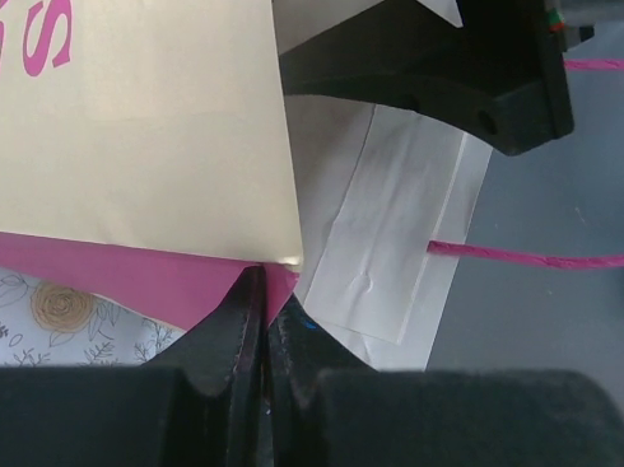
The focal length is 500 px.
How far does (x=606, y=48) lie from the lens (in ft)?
2.07

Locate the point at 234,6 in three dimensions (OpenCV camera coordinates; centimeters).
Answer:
(-1.7, -5.1, 10.9)

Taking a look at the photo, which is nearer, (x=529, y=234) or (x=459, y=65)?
(x=459, y=65)

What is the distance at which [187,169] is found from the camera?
111 mm

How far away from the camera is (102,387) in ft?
0.11

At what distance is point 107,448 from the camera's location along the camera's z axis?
0.03m

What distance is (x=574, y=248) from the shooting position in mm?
551

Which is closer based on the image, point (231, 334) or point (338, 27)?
point (231, 334)

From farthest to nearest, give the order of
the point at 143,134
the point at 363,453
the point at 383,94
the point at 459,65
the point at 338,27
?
the point at 338,27, the point at 383,94, the point at 459,65, the point at 143,134, the point at 363,453

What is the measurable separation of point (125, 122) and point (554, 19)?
0.10 m

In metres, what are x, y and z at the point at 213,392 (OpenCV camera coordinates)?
(-0.009, 0.014, 0.043)

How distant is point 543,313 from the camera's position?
0.52m

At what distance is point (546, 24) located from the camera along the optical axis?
116 millimetres

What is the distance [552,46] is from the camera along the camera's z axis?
121 mm

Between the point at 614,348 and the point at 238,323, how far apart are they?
57.4cm

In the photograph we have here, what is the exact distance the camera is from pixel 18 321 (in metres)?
0.30

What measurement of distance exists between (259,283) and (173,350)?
4.1 centimetres

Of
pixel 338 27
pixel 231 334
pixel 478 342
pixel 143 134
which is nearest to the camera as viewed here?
pixel 231 334

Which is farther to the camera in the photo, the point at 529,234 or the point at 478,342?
the point at 529,234

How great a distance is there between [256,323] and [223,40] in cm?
6.3

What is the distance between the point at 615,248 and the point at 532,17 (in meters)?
0.55

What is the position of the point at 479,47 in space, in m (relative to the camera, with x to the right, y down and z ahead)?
(0.048, -0.054, 0.147)

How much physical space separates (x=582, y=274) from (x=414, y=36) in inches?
18.55
